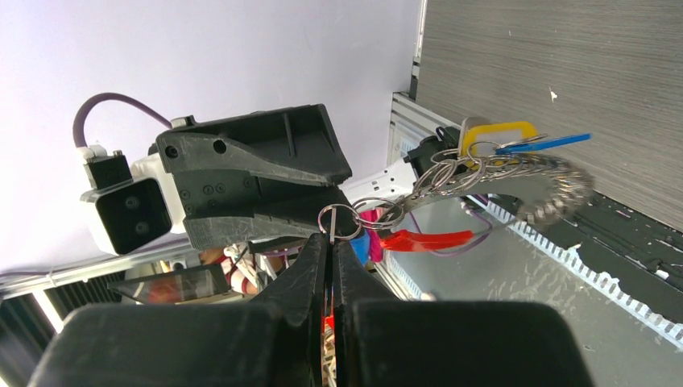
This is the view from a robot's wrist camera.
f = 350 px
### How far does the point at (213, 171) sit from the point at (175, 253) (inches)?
About 26.4 in apart.

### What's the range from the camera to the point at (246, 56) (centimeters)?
It's 68.7 cm away.

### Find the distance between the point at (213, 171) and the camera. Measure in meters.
Its depth is about 0.213 m.

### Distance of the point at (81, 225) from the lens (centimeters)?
Looks like 71.6 cm.

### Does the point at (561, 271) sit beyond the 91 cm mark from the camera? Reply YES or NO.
NO

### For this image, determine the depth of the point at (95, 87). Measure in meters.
0.614 m or so.

